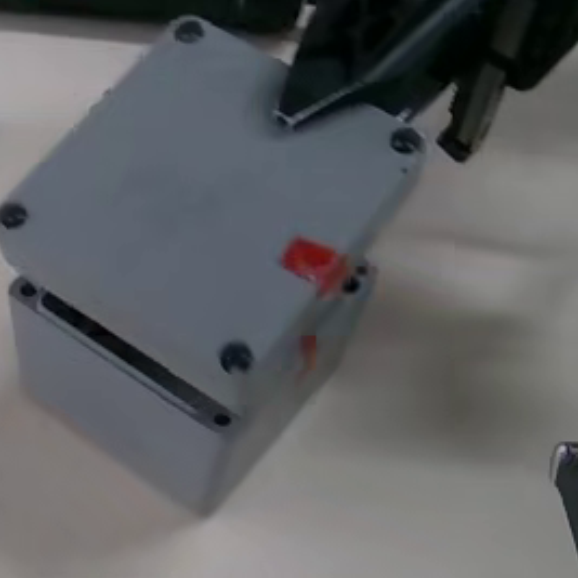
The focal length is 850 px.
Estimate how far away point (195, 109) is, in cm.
20.6
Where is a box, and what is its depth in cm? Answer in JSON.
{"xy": [159, 395], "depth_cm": 19.8}
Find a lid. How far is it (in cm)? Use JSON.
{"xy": [211, 211], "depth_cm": 19.1}
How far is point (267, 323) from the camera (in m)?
0.176
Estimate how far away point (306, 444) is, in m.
0.243
